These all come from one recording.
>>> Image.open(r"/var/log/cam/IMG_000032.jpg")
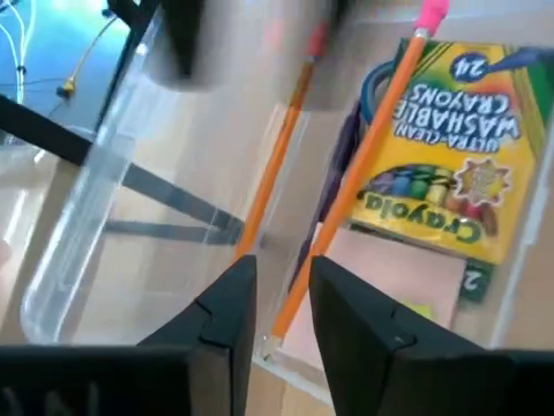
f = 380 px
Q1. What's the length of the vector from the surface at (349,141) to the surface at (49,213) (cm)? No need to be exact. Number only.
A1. 17

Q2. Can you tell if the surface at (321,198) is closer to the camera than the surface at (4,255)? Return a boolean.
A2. False

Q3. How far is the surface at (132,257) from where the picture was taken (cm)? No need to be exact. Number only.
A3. 30

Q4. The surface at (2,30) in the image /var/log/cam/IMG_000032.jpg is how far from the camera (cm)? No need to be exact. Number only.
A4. 263

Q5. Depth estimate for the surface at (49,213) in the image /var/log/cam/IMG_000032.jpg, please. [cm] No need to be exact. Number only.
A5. 13

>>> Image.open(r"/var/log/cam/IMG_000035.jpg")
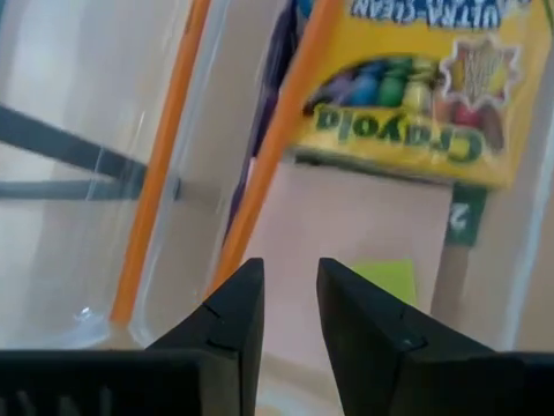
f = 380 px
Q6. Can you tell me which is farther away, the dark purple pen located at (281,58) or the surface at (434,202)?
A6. dark purple pen located at (281,58)

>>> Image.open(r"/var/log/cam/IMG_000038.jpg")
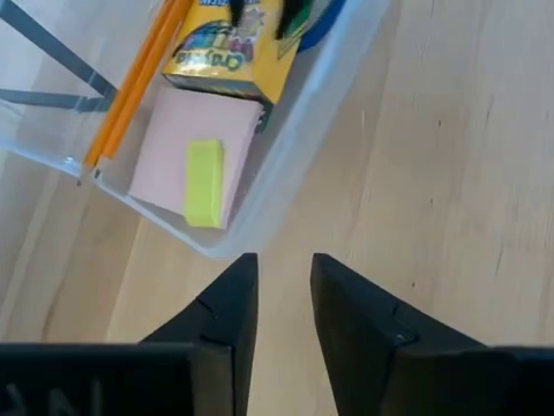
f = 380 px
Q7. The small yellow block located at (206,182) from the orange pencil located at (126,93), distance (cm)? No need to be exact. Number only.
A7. 7

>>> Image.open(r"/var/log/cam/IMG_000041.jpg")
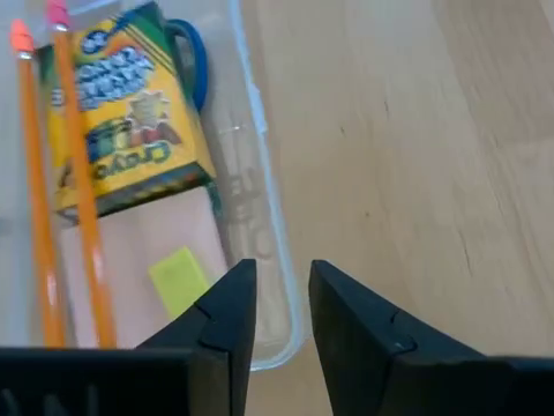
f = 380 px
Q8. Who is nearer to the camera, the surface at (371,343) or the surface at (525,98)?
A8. surface at (371,343)

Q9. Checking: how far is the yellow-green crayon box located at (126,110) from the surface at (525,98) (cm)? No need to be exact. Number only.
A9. 19

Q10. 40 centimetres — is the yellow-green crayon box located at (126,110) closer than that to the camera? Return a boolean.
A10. True

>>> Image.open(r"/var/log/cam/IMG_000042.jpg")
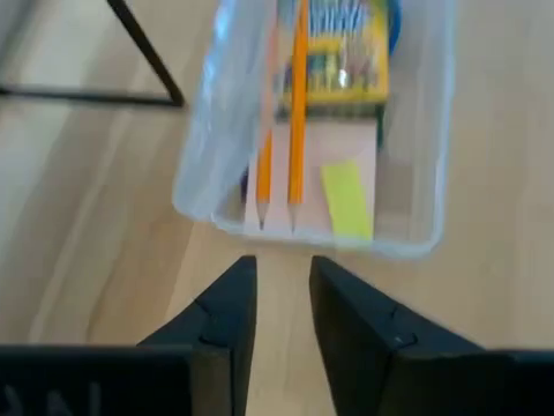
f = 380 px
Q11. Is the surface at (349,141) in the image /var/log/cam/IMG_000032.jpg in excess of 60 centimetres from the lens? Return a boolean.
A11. False

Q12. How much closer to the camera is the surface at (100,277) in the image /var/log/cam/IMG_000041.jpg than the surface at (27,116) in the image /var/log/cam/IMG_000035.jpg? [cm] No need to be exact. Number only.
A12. 7

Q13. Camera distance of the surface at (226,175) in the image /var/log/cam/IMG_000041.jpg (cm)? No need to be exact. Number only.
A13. 20

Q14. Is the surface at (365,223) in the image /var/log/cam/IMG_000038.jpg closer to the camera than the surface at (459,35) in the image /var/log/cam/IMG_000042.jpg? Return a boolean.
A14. True

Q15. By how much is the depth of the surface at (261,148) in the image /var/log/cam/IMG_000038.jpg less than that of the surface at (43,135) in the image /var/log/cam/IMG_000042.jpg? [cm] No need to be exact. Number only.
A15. 5

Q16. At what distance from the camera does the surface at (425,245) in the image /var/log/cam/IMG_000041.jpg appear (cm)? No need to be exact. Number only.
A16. 17

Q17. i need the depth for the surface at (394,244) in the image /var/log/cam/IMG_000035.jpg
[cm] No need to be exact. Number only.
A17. 15

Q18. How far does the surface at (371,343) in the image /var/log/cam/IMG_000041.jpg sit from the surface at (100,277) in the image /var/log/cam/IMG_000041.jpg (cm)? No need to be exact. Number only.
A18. 15

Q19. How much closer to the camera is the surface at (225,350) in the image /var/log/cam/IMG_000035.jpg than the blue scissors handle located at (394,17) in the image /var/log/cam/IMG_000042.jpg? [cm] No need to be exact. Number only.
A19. 19

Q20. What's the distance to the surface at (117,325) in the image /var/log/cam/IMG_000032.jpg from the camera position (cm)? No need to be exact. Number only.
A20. 28

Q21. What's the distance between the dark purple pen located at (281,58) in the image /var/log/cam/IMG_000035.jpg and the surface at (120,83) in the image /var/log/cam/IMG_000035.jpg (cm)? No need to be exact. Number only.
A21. 10

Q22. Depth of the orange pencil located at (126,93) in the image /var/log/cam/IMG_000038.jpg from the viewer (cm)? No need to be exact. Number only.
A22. 22

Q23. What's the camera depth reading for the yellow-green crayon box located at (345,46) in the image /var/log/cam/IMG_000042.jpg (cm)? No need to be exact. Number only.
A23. 23

